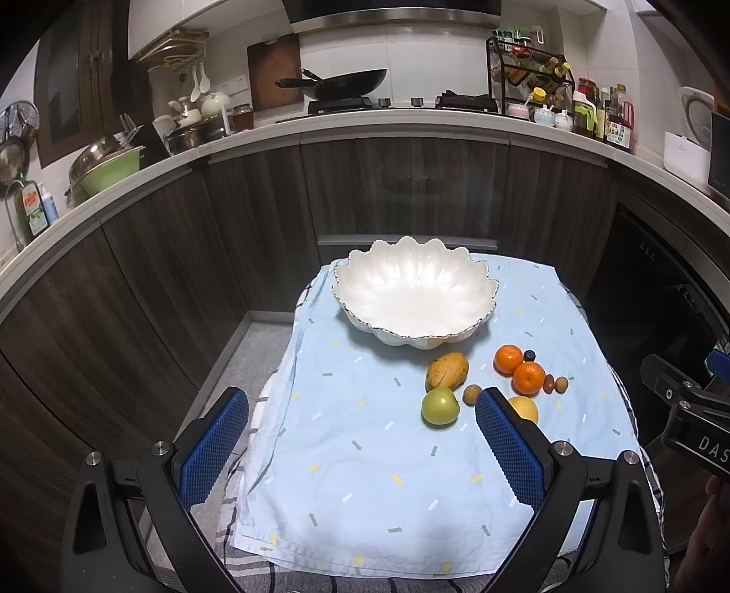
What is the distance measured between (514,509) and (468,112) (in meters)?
0.801

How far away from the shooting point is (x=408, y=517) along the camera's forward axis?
9.51 inches

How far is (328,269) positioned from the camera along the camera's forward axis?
61.8 cm

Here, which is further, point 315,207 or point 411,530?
point 315,207

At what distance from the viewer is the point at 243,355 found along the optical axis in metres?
1.103

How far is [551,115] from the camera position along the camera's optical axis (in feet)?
2.156

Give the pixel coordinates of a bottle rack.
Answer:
(526,70)

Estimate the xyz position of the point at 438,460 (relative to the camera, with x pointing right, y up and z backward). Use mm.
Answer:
(91, -178, -292)

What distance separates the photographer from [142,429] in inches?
22.47

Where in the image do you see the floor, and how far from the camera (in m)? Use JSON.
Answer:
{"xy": [246, 365], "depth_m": 1.062}

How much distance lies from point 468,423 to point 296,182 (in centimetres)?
77.4

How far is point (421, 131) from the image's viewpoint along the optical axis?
0.620 m

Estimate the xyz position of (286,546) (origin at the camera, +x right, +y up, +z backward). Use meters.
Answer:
(-0.081, -0.252, -0.212)

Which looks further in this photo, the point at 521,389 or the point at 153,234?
the point at 153,234

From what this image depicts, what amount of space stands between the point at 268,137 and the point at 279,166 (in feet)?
0.330

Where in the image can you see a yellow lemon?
[524, 408]

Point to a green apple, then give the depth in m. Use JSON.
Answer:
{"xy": [439, 405], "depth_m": 0.312}

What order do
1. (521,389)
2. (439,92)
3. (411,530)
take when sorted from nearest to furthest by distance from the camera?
(411,530)
(521,389)
(439,92)

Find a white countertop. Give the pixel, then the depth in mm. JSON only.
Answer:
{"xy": [319, 121], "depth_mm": 623}

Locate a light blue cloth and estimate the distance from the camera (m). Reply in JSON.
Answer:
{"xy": [365, 456], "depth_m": 0.306}

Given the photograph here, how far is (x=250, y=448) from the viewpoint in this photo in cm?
31.4

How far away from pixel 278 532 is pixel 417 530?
0.150 meters

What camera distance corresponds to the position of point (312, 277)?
3.305 feet
